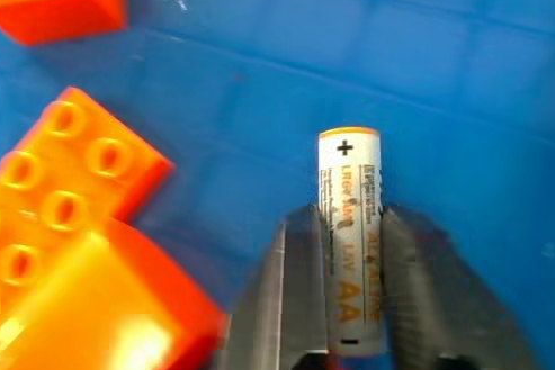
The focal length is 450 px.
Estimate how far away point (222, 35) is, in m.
0.125
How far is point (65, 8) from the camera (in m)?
0.117
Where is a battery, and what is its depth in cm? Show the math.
Pixel: (349, 237)
Opposite edges: (349, 127), (351, 355)
Apparent span = √((351 − 349)² + (355 − 127)²) = 228 px
Physical span ≈ 4.7 cm
Depth = focal length × physical span / apparent span = 450 × 4.7 / 228 = 9.3 cm
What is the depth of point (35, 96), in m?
0.126
